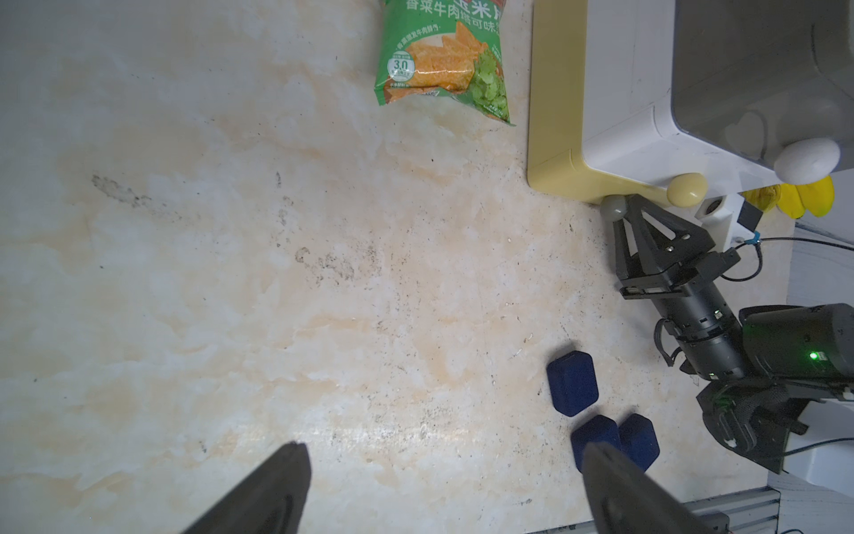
Q1. How far forward is the yellow knob, measured from the fingertips along where the gripper points?
A1. 207 millimeters

Q2. My fingers vs the yellow knob: how far apart, left to right?
A2. Right by 222 millimeters

Q3. Compute the up-down displacement of the yellow knob from the gripper's pointing axis in the gripper frame.
A3. Up by 41 millimeters

